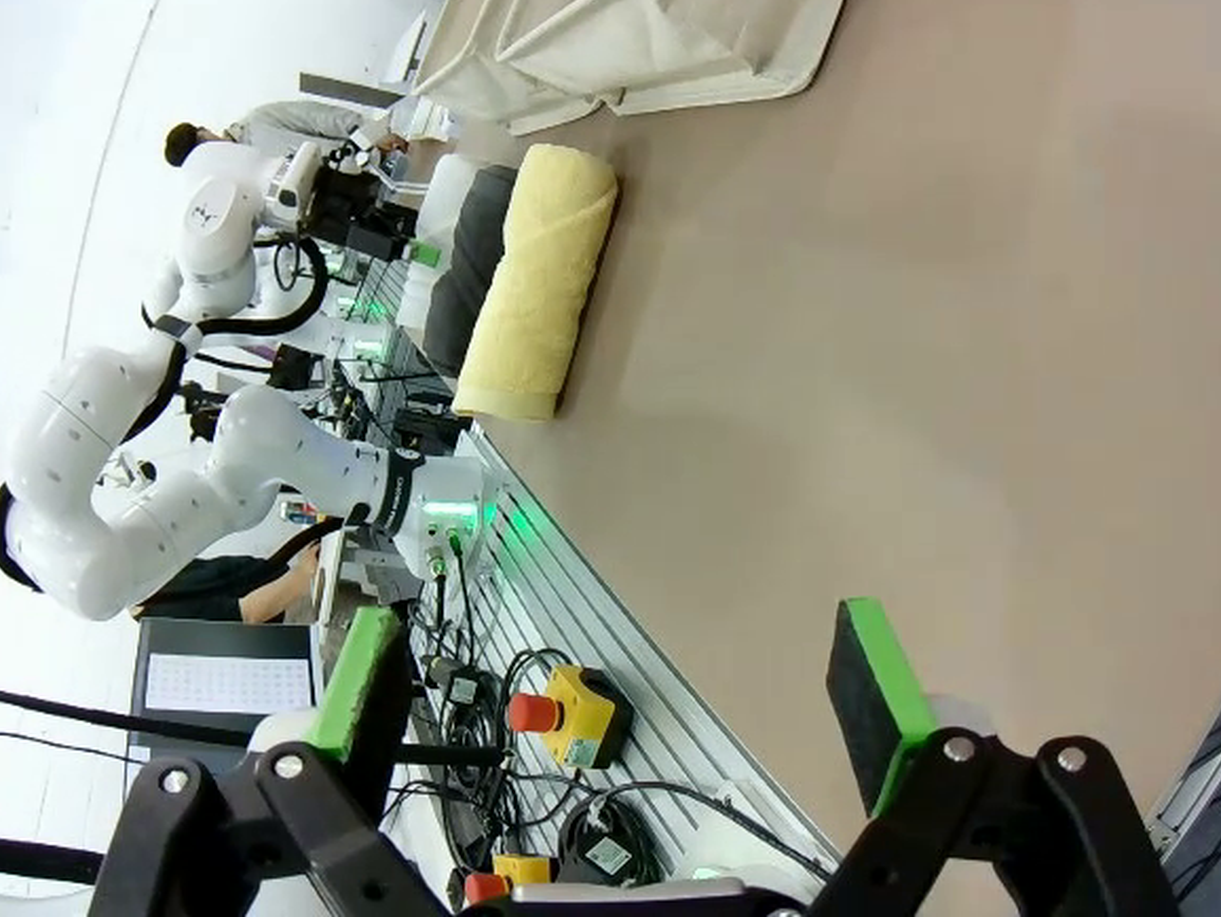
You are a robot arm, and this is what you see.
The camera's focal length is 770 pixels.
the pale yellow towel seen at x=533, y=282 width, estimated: 7.3 centimetres
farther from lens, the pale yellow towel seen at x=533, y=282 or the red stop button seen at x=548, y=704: the red stop button
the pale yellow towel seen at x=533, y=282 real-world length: 21.1 centimetres
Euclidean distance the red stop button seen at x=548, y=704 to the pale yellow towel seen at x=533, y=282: 38.1 centimetres
